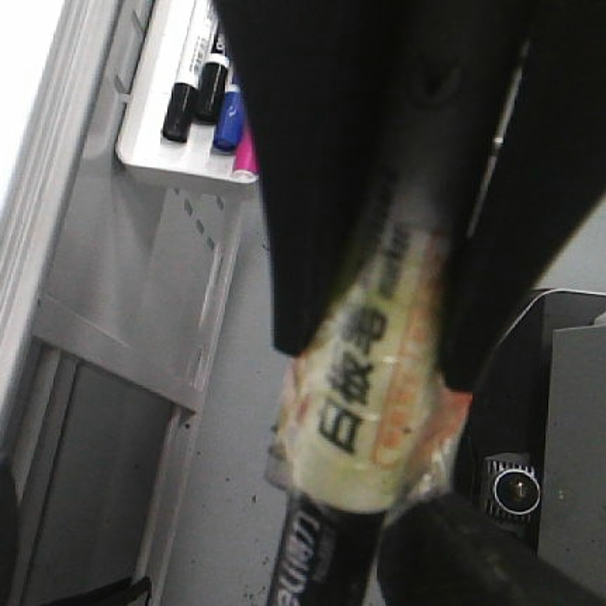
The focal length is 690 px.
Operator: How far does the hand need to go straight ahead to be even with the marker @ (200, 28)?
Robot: about 34 centimeters
